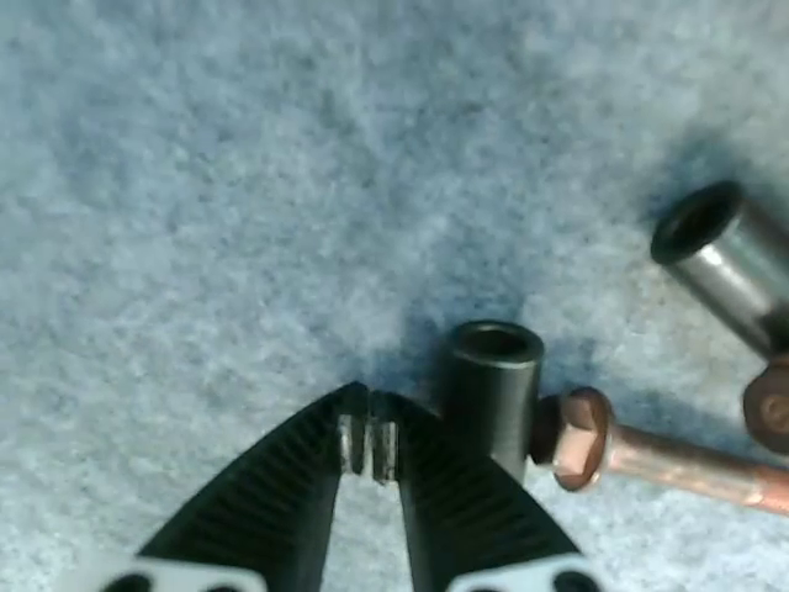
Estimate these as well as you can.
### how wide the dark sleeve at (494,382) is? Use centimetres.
1.7 centimetres

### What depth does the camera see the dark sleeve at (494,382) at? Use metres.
0.098 metres

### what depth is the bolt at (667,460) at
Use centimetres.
11.1 centimetres

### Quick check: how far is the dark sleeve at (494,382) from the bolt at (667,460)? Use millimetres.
42 millimetres

